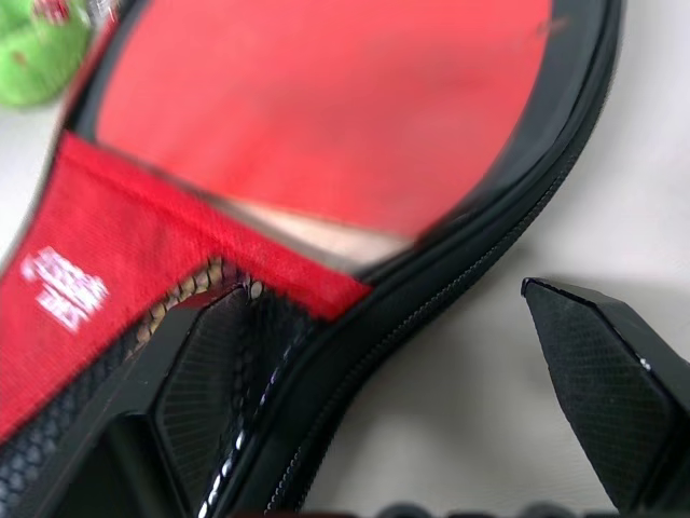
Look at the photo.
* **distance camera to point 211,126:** 5.1 inches
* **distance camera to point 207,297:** 3.3 inches
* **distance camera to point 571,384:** 3.3 inches
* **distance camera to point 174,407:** 2.5 inches
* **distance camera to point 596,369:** 2.9 inches
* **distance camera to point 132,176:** 5.2 inches
